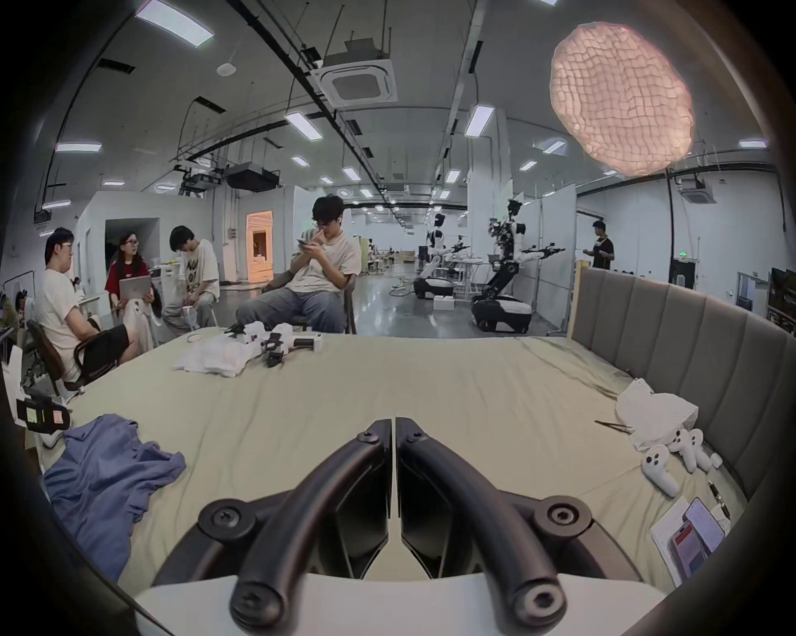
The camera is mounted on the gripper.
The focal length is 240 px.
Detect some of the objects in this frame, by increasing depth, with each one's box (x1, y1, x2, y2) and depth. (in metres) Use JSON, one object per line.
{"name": "white plastic bag", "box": [172, 335, 261, 377], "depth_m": 0.637}
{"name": "black projector", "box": [224, 162, 279, 192], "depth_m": 4.939}
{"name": "white ceiling air conditioner", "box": [386, 183, 409, 198], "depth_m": 7.088}

